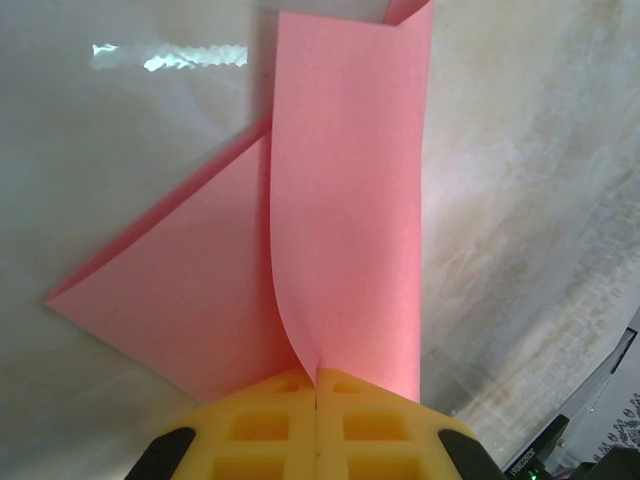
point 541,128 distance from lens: 12.4cm
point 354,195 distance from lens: 7.9cm
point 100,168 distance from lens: 5.3cm
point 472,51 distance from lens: 8.9cm
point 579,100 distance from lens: 13.2cm
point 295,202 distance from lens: 7.3cm
